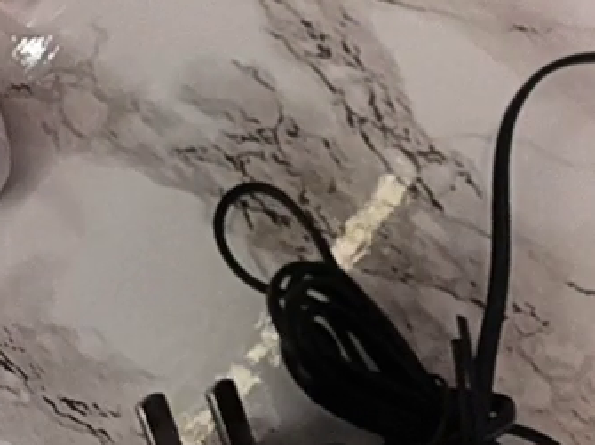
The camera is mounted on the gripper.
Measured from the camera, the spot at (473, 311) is 10.7 centimeters away.
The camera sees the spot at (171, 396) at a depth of 10.8 centimeters.
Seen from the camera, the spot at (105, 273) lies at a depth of 11.2 centimeters.
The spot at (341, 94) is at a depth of 11.5 centimeters.
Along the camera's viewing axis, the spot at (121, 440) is 10.7 centimeters out.
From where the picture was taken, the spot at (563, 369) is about 10.5 centimeters away.
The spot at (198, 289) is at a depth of 11.1 centimeters.
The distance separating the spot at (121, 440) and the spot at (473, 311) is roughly 6.9 centimeters.
